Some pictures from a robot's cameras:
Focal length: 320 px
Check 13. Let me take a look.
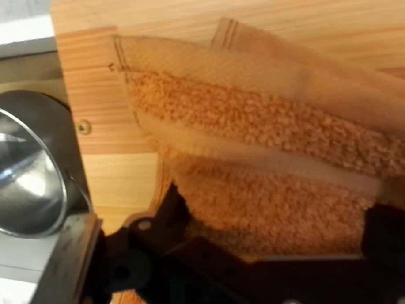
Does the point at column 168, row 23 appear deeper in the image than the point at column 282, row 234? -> yep
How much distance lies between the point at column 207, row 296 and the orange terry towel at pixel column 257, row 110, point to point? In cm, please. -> ~6.8 cm
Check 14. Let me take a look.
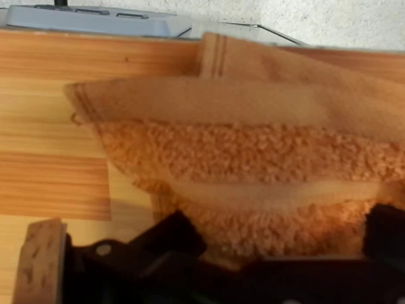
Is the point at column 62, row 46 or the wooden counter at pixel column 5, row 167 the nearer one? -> the point at column 62, row 46
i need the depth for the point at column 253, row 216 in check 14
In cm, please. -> ~11.3 cm
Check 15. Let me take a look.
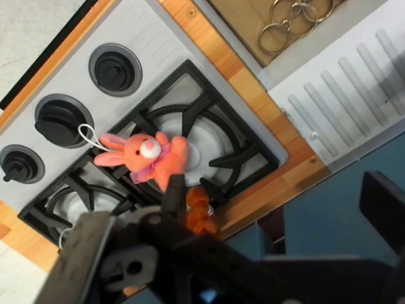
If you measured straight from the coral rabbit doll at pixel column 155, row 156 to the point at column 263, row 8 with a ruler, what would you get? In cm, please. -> ~20.6 cm
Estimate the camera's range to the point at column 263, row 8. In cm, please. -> ~35.4 cm
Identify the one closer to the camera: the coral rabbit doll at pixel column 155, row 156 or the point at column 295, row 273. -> the point at column 295, row 273
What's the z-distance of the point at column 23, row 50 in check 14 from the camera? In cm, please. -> ~11.8 cm
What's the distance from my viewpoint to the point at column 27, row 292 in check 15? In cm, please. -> ~140.4 cm
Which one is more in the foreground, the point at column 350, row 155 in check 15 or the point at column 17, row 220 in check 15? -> the point at column 350, row 155 in check 15
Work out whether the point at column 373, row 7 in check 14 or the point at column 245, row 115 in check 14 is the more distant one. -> the point at column 373, row 7 in check 14
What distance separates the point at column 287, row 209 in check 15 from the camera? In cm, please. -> ~30.3 cm
